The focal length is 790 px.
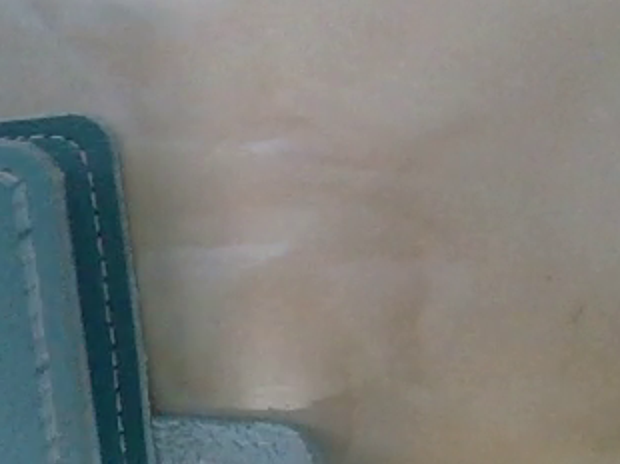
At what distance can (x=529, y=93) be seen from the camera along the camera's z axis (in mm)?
82

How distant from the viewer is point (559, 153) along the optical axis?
83 mm

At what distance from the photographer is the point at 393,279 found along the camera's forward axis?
0.092m

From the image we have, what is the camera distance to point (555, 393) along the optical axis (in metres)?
0.089

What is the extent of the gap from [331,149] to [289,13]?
1.6 cm

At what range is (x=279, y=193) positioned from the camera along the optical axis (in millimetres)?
94

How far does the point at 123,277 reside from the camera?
94 millimetres

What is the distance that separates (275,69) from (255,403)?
4.3 cm

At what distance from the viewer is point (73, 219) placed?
0.283ft

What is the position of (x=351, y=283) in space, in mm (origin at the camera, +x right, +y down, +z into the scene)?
(5, 6, 94)

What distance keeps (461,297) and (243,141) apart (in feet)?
0.103

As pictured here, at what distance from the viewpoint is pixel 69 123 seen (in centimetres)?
10.0

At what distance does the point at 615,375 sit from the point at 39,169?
6.6 centimetres

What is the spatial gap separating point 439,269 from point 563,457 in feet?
0.086

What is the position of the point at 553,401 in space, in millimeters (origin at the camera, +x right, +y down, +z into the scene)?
(28, 19, 89)

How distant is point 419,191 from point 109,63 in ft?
0.136

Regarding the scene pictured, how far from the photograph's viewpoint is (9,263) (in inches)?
3.30

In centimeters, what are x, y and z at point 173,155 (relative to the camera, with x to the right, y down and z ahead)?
(-1.7, -1.0, 9.8)
